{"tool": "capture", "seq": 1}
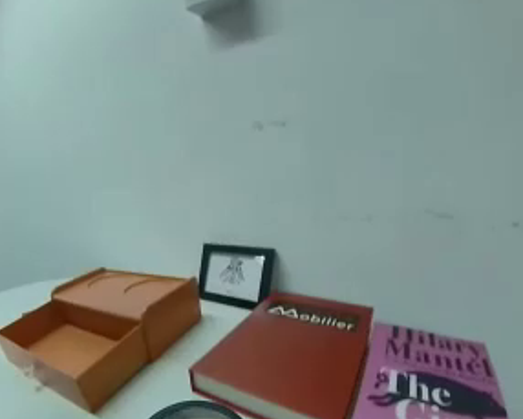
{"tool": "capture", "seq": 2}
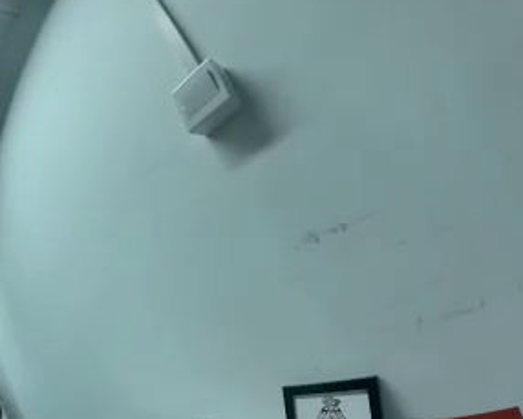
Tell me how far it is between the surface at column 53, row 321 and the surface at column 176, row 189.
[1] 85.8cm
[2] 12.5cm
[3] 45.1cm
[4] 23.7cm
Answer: 1
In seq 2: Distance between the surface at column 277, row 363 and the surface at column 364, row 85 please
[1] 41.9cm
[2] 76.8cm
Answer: 1
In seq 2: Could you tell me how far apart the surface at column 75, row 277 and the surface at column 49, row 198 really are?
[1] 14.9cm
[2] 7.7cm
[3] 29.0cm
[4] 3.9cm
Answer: 3
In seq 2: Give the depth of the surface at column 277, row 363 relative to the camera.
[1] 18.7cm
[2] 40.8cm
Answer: 2
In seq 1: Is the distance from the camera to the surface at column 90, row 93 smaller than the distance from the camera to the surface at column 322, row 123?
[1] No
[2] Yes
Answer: 1
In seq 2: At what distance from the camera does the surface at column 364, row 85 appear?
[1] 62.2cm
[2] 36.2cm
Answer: 2
